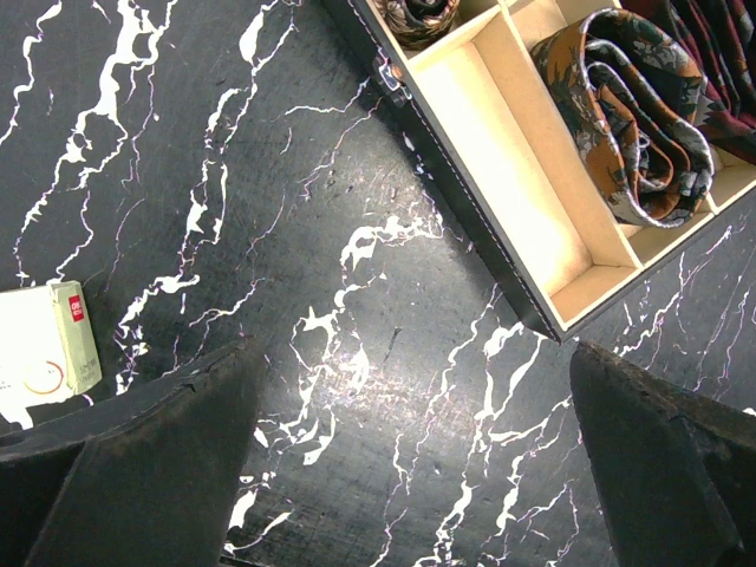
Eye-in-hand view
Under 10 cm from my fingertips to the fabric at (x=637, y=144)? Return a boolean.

false

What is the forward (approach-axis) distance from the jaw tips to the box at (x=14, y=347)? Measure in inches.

1.8 in

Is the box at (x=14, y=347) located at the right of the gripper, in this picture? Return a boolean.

false

